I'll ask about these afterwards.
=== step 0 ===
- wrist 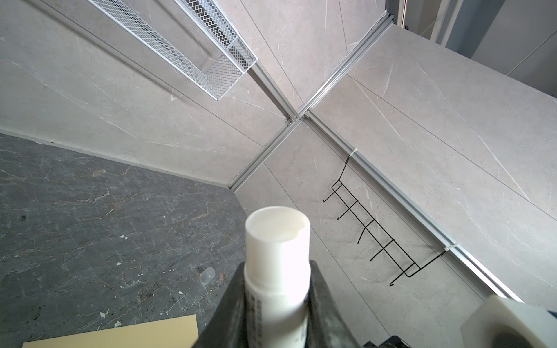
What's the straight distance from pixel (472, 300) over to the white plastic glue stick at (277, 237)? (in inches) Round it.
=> 29 inches
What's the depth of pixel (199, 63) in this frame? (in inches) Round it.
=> 19 inches
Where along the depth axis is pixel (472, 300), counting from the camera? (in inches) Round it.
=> 20 inches
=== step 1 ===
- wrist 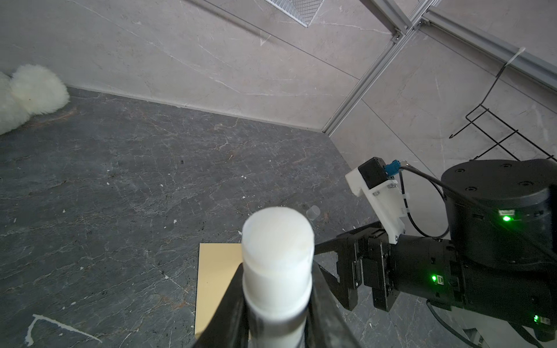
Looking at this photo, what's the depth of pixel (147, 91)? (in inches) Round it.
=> 18 inches
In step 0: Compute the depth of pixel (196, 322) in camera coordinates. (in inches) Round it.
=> 14 inches
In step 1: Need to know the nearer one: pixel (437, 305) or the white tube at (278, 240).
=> The white tube at (278, 240)
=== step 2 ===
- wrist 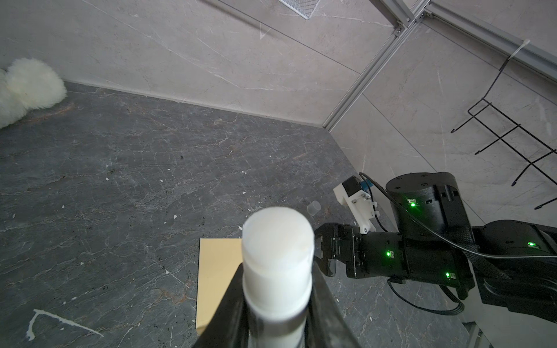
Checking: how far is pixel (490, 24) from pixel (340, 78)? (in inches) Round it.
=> 15 inches
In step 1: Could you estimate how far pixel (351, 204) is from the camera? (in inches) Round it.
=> 24 inches
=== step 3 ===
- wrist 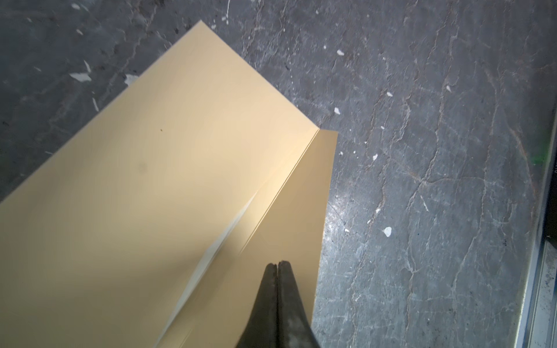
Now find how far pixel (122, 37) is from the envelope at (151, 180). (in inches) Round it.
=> 3 inches
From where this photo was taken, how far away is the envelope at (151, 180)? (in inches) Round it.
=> 4 inches
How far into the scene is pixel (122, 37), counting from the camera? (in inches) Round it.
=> 5 inches
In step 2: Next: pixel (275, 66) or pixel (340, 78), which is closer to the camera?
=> Pixel (275, 66)
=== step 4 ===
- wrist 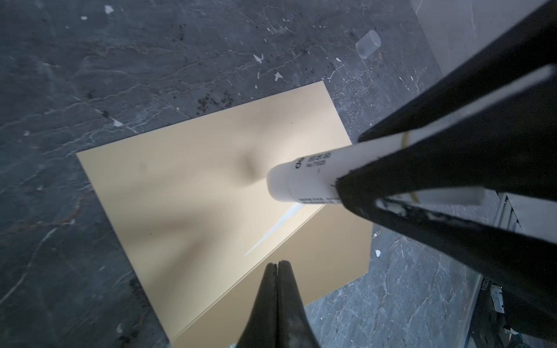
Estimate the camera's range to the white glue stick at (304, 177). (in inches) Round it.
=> 4 inches
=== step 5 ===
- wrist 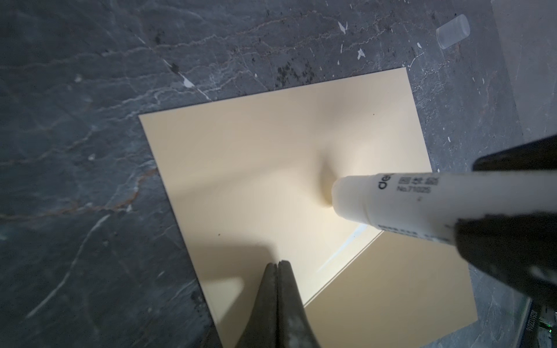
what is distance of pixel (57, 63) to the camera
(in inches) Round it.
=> 3 inches
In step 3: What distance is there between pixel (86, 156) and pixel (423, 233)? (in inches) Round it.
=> 9 inches
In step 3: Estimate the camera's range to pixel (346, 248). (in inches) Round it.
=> 6 inches
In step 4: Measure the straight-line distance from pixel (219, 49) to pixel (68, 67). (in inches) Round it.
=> 4 inches
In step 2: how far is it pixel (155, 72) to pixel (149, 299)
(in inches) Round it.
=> 17 inches
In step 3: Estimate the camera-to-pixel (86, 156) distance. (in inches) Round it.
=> 4 inches
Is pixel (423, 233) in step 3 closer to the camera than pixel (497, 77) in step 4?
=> No
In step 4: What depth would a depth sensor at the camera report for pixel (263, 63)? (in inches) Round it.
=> 8 inches
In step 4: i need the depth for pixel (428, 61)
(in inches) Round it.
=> 17 inches
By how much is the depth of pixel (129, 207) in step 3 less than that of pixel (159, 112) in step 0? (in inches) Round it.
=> 16 inches
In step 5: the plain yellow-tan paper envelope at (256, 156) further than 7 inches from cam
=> No
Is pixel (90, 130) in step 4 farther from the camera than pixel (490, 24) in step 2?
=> No
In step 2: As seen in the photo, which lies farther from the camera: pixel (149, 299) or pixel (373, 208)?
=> Pixel (373, 208)
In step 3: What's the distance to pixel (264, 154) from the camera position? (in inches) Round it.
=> 5 inches
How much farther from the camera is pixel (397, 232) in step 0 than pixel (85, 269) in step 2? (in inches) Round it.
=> 15 inches
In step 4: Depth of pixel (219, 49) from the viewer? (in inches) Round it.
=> 7 inches
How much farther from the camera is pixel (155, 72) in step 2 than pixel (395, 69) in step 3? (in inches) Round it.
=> 10 inches
